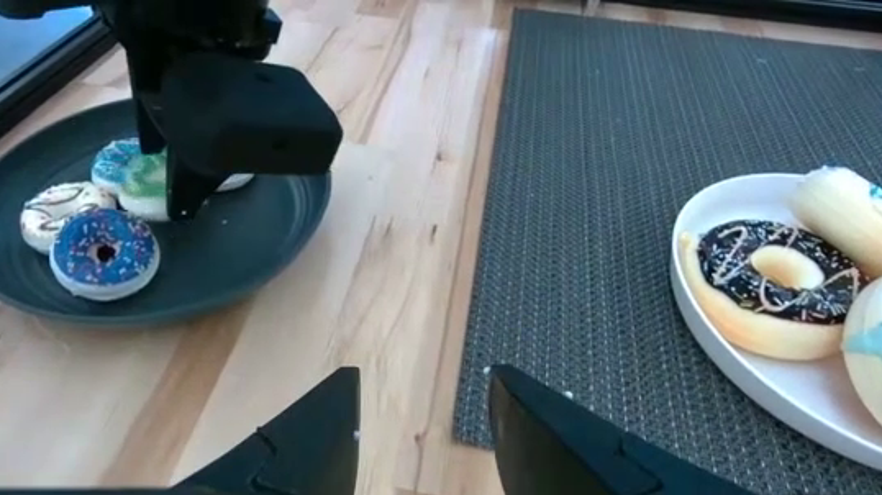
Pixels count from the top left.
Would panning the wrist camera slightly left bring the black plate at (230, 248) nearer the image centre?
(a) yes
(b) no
(a)

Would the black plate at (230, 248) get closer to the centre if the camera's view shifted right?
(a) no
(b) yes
(a)

